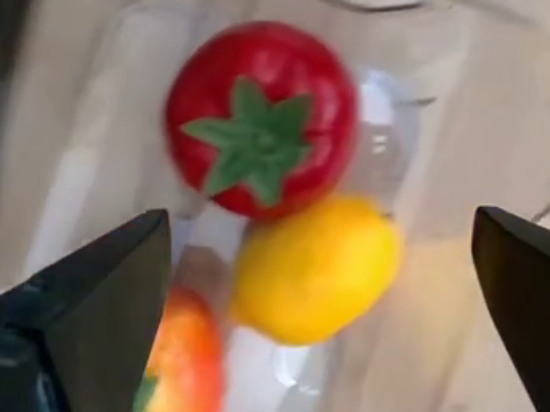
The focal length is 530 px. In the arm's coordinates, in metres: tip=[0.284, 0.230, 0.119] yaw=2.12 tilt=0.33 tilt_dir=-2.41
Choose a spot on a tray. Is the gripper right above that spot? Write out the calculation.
Tray: at (515, 45)
Where the gripper would land: (319, 193)
Error right in the image ≈ 0.087 m
Error up in the image ≈ 0.057 m
Image right, in the arm's axes = (cos(yaw), sin(yaw)) = (cos(2.12), sin(2.12)) = (-0.522, 0.853)
Image up, in the arm's axes = (-sin(yaw), cos(yaw)) = (-0.853, -0.522)
Move = error right × image right + error up × image up = 0.087 × (-0.522, 0.853) + 0.057 × (-0.853, -0.522) = (-0.094, 0.044) m
New position = tip + move = (0.284, 0.230) + (-0.094, 0.044) = (0.190, 0.274) m
Length of the move = √((-0.094)² + 0.044²) = 0.104 m
Lined up (within 0.02 m)? 0.104 ≥ 0.02, so no
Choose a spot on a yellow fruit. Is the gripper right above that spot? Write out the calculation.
Yellow fruit: at (313, 266)
Where the gripper would land: (319, 193)
Error right in the image ≈ -0.001 m
Error up in the image ≈ -0.027 m
Image right, in the arm's axes = (cos(yaw), sin(yaw)) = (cos(2.12), sin(2.12)) = (-0.522, 0.853)
Image up, in the arm's axes = (-sin(yaw), cos(yaw)) = (-0.853, -0.522)
Move = error right × image right + error up × image up = -0.001 × (-0.522, 0.853) + (-0.027) × (-0.853, -0.522) = (0.024, 0.013) m
New position = tip + move = (0.284, 0.230) + (0.024, 0.013) = (0.308, 0.243) m
Length of the move = √(0.024² + 0.013²) = 0.027 m
Lined up (within 0.02 m)? 0.027 ≥ 0.02, so no
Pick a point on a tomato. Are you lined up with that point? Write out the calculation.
Tomato: at (260, 117)
Where the gripper would land: (319, 193)
Error right in the image ≈ -0.018 m
Error up in the image ≈ 0.024 m
Image right, in the arm's axes = (cos(yaw), sin(yaw)) = (cos(2.12), sin(2.12)) = (-0.522, 0.853)
Image up, in the arm's axes = (-sin(yaw), cos(yaw)) = (-0.853, -0.522)
Move = error right × image right + error up × image up = -0.018 × (-0.522, 0.853) + 0.024 × (-0.853, -0.522) = (-0.011, -0.028) m
New position = tip + move = (0.284, 0.230) + (-0.011, -0.028) = (0.273, 0.202) m
Length of the move = √((-0.011)² + (-0.028)²) = 0.030 m
Lined up (within 0.02 m)? 0.030 ≥ 0.02, so no
